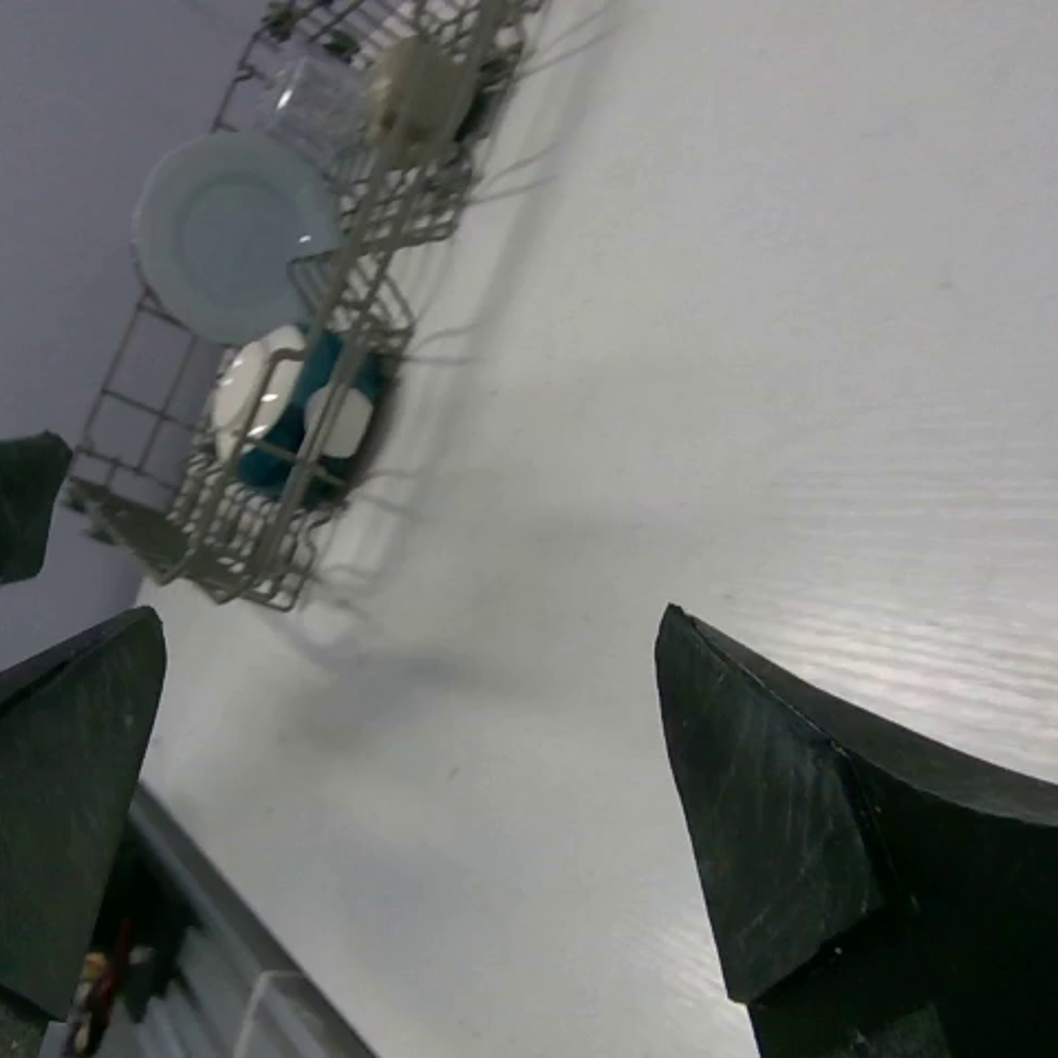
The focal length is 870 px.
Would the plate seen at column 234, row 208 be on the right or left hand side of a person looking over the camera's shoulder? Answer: left
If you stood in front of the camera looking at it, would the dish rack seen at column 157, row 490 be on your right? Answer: yes
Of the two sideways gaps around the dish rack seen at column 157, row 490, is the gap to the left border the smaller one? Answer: yes
